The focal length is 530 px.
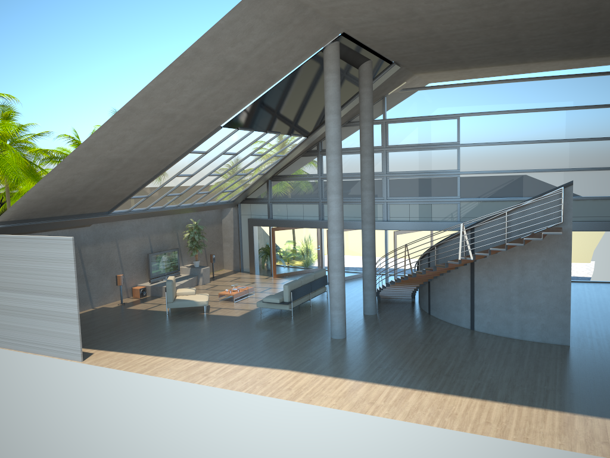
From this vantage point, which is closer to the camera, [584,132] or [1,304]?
[1,304]

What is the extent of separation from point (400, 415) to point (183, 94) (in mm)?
7511

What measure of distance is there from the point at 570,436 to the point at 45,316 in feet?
35.2

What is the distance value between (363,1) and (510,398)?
7.61m

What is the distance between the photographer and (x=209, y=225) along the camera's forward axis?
21959mm

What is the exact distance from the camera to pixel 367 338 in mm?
12660

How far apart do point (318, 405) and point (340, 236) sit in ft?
14.7

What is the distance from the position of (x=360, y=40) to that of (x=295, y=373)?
25.8 feet

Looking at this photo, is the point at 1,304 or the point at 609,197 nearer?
the point at 1,304

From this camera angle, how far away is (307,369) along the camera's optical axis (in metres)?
10.8

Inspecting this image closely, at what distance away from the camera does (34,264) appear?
39.3 ft

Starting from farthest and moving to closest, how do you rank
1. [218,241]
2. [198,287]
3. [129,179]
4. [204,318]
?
[218,241] → [198,287] → [204,318] → [129,179]

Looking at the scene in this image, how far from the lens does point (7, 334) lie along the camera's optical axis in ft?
41.5

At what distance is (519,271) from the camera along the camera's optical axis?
12072 millimetres

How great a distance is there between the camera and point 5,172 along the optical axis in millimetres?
16594

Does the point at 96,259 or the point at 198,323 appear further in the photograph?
the point at 96,259

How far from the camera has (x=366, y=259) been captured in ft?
48.0

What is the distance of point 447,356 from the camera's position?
11230mm

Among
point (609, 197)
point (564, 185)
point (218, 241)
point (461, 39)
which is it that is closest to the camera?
point (564, 185)

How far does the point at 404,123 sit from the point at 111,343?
1140 centimetres

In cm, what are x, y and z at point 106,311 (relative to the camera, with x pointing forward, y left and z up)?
(1608, 603, -251)

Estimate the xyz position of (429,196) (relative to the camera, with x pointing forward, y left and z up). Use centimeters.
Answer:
(1775, -417, 109)

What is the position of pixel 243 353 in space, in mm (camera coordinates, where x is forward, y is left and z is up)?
(11823, 1380, -2793)
